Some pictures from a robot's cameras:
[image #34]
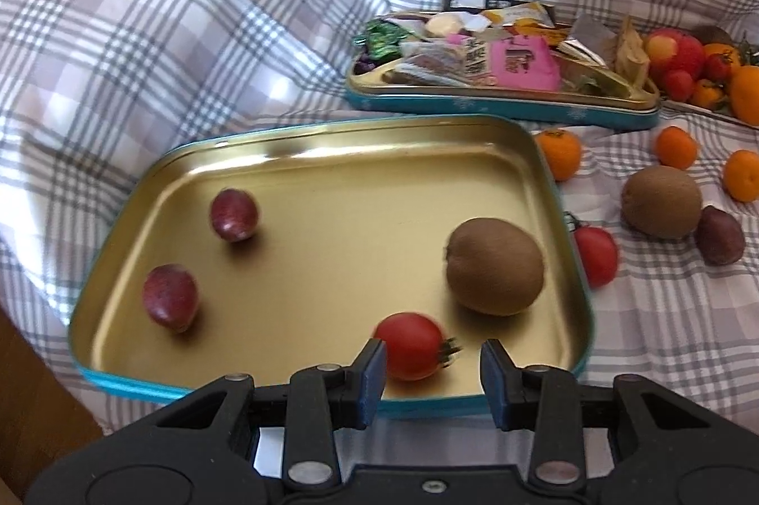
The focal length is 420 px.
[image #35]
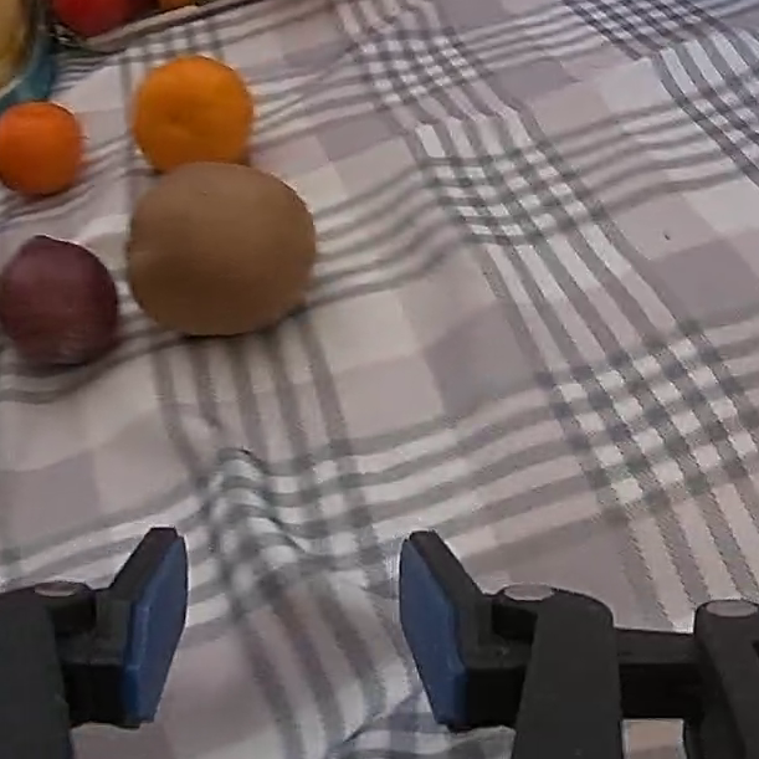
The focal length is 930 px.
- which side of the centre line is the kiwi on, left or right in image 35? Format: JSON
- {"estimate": "left"}
